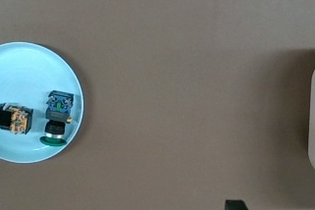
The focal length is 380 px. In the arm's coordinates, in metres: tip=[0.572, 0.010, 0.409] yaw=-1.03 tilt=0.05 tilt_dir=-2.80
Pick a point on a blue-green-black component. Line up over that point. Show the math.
Blue-green-black component: pixel (58, 112)
Going straight down, the gripper lands at: (134, 68)
Offset right in the image: about -0.113 m
Offset up in the image: about -0.059 m
Image right, in the arm's axes = (cos(yaw), sin(yaw)) = (cos(-1.03), sin(-1.03)) = (0.515, -0.857)
Image up, in the arm's axes = (-sin(yaw), cos(yaw)) = (0.857, 0.515)
Move = offset right * image right + offset up * image up = -0.113 * (0.515, -0.857) + (-0.059) * (0.857, 0.515) = (-0.109, 0.066) m
Target = tip + move = (0.572, 0.010) + (-0.109, 0.066) = (0.463, 0.076) m
Distance to move = sqrt((-0.109)^2 + 0.066^2) = 0.127 m
Already lined up (within 0.02 m)? 0.127 >= 0.02, so no
